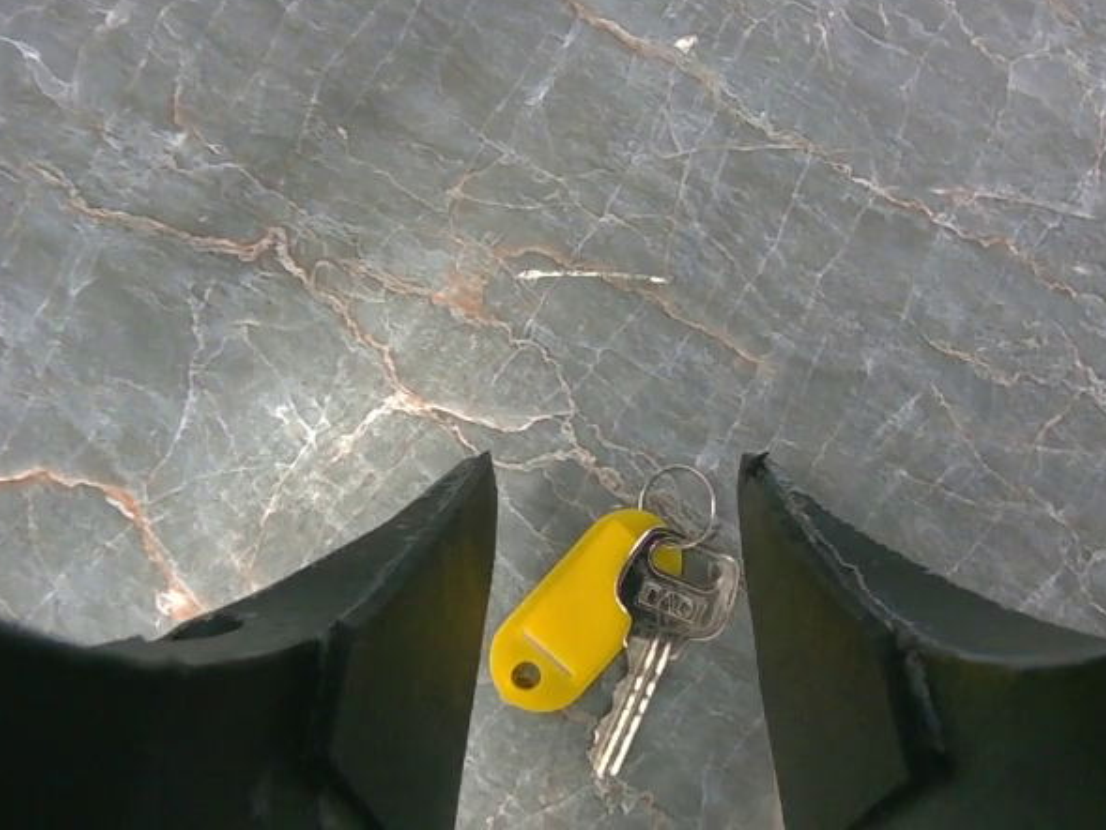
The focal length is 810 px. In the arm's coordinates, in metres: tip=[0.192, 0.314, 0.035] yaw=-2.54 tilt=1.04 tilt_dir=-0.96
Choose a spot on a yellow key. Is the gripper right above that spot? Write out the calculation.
Yellow key: at (560, 641)
Going straight down, the gripper lands at: (620, 477)
Offset right in the picture ~ -0.012 m
Offset up in the picture ~ -0.033 m
Picture right, in the arm's axes = (cos(yaw), sin(yaw)) = (cos(-2.54), sin(-2.54)) = (-0.824, -0.566)
Picture up, in the arm's axes = (-sin(yaw), cos(yaw)) = (0.566, -0.824)
Move = offset right * picture right + offset up * picture up = -0.012 * (-0.824, -0.566) + (-0.033) * (0.566, -0.824) = (-0.009, 0.034) m
Goal = tip + move = (0.192, 0.314) + (-0.009, 0.034) = (0.183, 0.348) m
Distance to move = sqrt((-0.009)**2 + 0.034**2) = 0.035 m
Lined up (within 0.02 m)? 0.035 >= 0.02, so no
